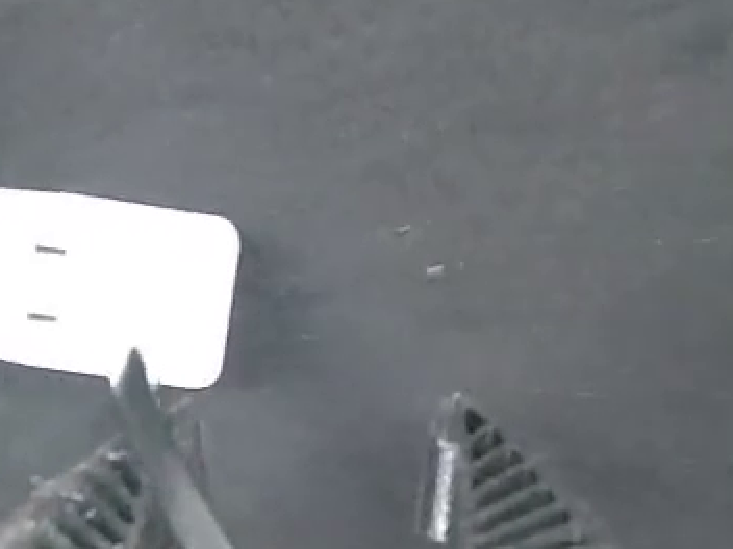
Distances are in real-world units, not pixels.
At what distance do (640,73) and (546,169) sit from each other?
0.98 inches

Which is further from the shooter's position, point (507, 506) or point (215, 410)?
point (215, 410)

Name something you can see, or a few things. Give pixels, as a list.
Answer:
- white outlet socket (86, 281)

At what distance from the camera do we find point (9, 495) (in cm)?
17.8

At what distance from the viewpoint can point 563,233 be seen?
18.9 cm

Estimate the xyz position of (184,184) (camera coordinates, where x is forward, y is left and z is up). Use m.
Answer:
(0.174, 0.034, 0.017)

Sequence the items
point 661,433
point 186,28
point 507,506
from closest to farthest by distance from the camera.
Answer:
point 507,506 < point 186,28 < point 661,433

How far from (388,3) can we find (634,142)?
2.15 inches

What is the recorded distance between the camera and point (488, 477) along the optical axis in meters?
0.11

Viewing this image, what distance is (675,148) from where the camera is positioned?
0.624ft

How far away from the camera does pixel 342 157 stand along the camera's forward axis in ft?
0.59

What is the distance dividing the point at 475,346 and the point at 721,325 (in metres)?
0.05

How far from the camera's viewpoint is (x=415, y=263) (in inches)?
7.25

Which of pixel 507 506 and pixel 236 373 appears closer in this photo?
pixel 507 506

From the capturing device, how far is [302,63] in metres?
0.17

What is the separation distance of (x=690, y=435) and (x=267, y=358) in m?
0.09

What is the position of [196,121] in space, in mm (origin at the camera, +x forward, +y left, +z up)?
(173, 31, 28)

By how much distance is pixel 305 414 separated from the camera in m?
0.18
